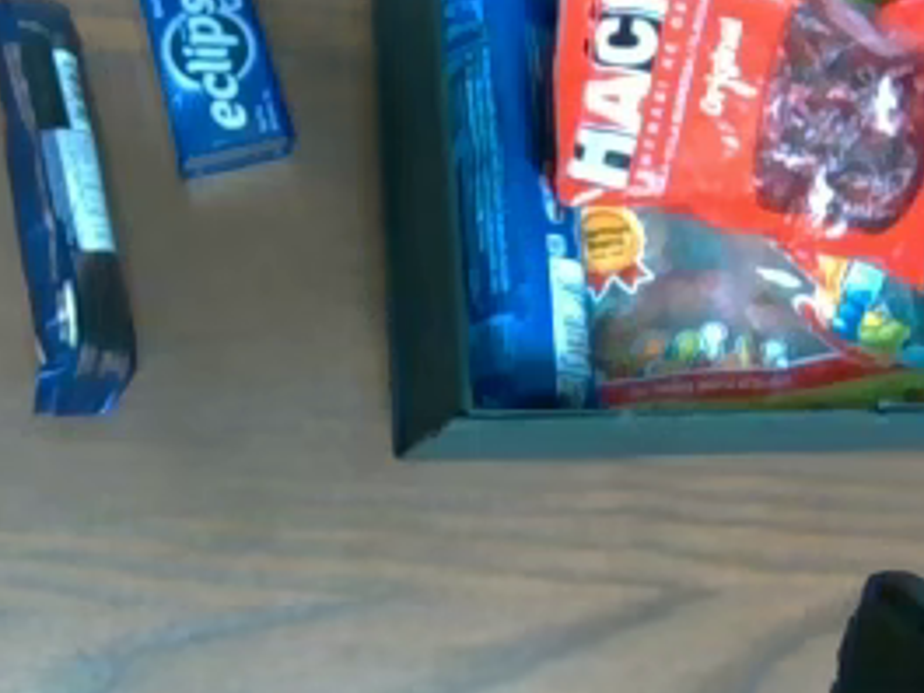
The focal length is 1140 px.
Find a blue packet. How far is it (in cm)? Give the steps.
Pixel: (64, 222)
Opposite edges: (16, 208), (106, 196)
Size in pixels = √((106 - 16)² + (208 - 196)²) = 91 px
True size ≈ 2.8 cm
Distance from the camera = focal length · true size / size in pixels = 1140 · 2.8 / 91 = 35.1 cm
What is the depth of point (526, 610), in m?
0.355
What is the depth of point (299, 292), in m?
0.380
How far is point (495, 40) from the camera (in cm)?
36.8
